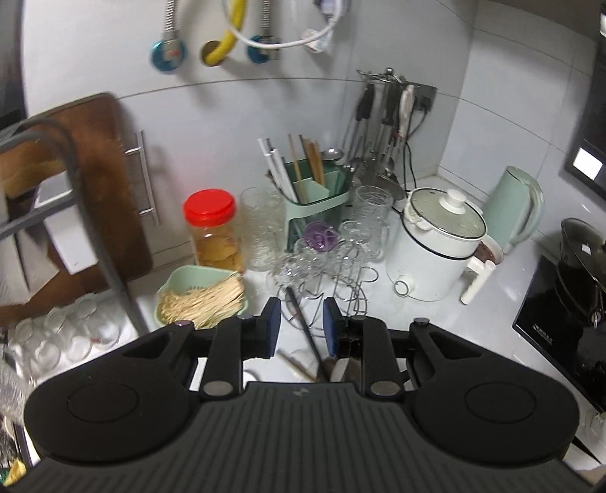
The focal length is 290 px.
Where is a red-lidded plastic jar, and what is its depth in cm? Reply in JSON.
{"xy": [209, 211], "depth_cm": 44.1}
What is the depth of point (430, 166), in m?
1.031
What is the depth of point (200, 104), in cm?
41.0
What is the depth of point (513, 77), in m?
0.671
